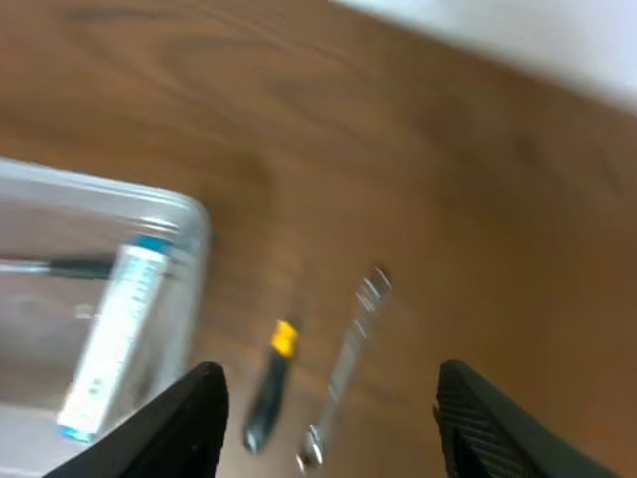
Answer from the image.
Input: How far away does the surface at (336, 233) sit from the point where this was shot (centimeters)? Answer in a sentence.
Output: The z-distance from the camera to the surface at (336, 233) is 37.4 cm.
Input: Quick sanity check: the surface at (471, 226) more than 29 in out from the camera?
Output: No.
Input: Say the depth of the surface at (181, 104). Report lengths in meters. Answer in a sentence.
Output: Looking through the camera, the surface at (181, 104) is about 0.381 m away.
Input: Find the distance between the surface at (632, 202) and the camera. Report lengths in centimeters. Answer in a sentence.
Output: The camera is separated from the surface at (632, 202) by 39.9 cm.
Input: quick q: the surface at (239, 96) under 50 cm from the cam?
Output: Yes.
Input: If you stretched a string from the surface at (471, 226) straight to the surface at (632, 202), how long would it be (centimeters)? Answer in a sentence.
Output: The direct distance between the surface at (471, 226) and the surface at (632, 202) works out to 16.1 cm.
